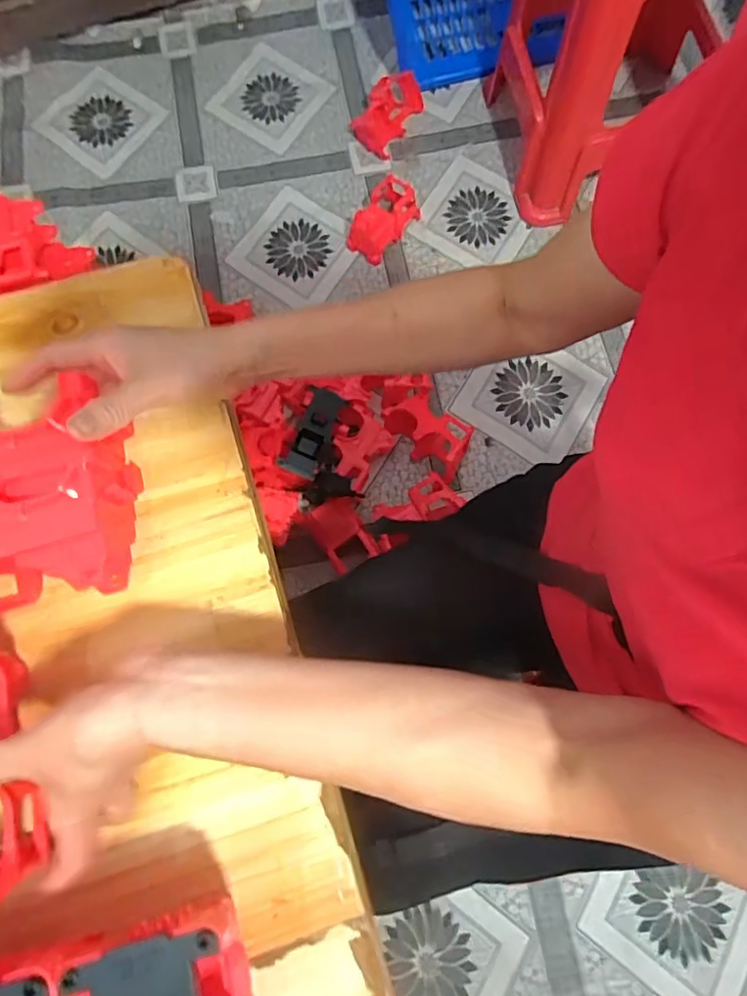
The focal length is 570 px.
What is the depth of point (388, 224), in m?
1.096
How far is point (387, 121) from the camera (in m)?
1.171
